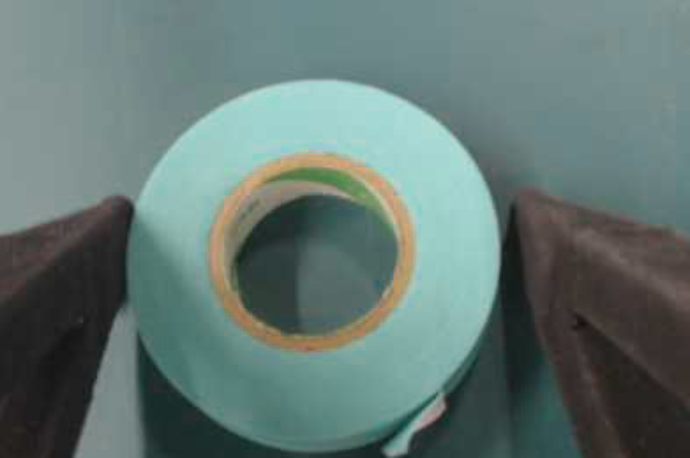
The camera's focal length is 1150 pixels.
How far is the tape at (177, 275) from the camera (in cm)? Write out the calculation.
Physical size: about 5.4 cm
Opposite edges: (314, 81), (314, 453)
Size in pixels = 453 - 81 = 372 px
Depth = focal length * physical size / size in pixels = 1150 * 5.4 / 372 = 16.7 cm
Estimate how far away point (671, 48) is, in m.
0.18
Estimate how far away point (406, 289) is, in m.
0.16
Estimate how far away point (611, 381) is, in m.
0.13
